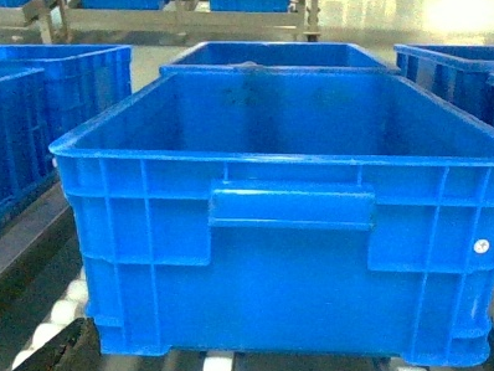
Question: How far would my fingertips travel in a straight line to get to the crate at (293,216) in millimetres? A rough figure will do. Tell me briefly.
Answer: roughly 214 mm

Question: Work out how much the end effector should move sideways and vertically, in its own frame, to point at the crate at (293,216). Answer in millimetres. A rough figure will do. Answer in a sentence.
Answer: The gripper should go 13 mm to the right and 82 mm down.

